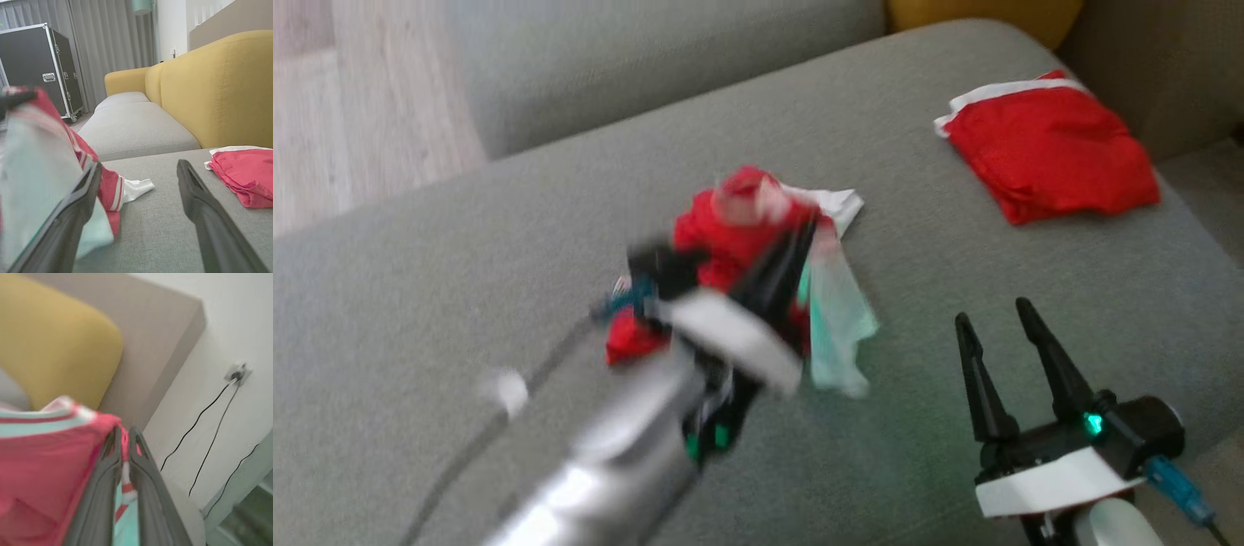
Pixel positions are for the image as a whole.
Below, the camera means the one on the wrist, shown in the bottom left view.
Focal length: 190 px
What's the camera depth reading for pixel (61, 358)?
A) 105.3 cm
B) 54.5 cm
B
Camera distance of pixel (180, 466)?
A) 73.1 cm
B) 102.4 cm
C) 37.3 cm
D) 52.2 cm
B
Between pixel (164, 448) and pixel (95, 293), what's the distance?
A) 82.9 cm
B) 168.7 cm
A
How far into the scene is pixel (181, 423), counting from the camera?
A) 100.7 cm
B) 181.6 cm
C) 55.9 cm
A
